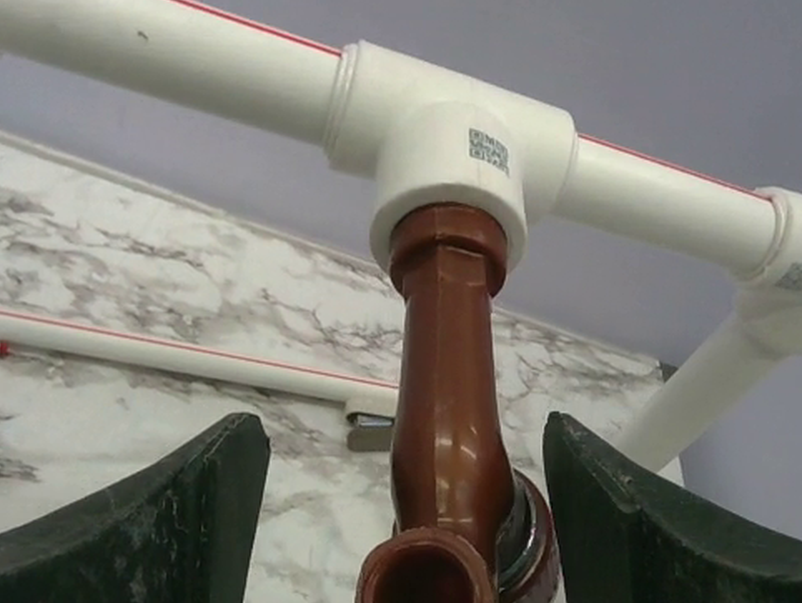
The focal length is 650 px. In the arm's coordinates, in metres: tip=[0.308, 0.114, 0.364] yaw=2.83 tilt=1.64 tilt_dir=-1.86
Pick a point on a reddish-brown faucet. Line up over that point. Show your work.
Reddish-brown faucet: pixel (465, 573)
Going straight down, the gripper lands at: (402, 430)
Gap right in the image ≈ -0.001 m
Gap up in the image ≈ -0.051 m
Image right, in the arm's axes = (cos(yaw), sin(yaw)) = (cos(2.83), sin(2.83)) = (-0.952, 0.307)
Image up, in the arm's axes = (-sin(yaw), cos(yaw)) = (-0.307, -0.952)
Move = gap right · image right + gap up · image up = -0.001 · (-0.952, 0.307) + (-0.051) · (-0.307, -0.952) = (0.017, 0.048) m
Target = tip + move = (0.308, 0.114) + (0.017, 0.048) = (0.325, 0.162) m
Distance to move = √(0.017² + 0.048²) = 0.051 m
Lined up to begin with (within 0.02 m)? 0.051 ≥ 0.02, so no
